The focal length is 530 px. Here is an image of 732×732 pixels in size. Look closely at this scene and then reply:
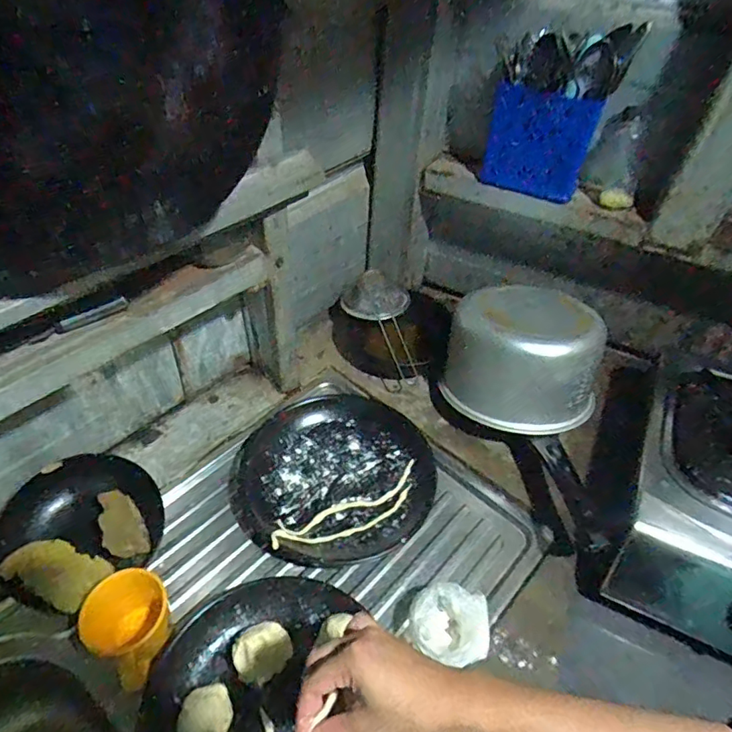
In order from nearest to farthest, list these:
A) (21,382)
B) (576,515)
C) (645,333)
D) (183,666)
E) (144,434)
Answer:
(21,382) < (183,666) < (576,515) < (144,434) < (645,333)

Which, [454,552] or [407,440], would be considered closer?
[454,552]

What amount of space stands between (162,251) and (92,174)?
0.297ft

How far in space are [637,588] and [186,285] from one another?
62.4cm

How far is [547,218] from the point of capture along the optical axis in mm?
785

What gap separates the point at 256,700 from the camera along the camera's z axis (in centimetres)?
54.1

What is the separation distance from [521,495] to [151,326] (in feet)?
1.723

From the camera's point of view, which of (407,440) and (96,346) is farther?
(407,440)

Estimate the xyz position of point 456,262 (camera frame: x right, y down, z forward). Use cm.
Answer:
(16.0, -18.3, 93.8)

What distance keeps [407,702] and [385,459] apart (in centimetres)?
40.4

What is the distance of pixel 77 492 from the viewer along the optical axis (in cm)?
65.7

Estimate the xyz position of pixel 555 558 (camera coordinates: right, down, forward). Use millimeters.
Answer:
(241, 244, 674)

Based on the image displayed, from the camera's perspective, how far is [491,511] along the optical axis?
0.726 metres

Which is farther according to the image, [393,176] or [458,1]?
[393,176]

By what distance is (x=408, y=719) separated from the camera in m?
0.361

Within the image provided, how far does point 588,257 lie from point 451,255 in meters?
0.226

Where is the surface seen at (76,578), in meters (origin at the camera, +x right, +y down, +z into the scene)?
(-0.313, 0.230, 0.573)

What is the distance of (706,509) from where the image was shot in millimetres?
605

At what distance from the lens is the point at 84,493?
66.0cm

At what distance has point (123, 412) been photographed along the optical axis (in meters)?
0.714

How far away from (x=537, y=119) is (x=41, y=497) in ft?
2.578

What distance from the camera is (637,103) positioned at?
650 mm

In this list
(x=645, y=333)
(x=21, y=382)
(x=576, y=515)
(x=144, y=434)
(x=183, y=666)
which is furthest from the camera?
(x=645, y=333)
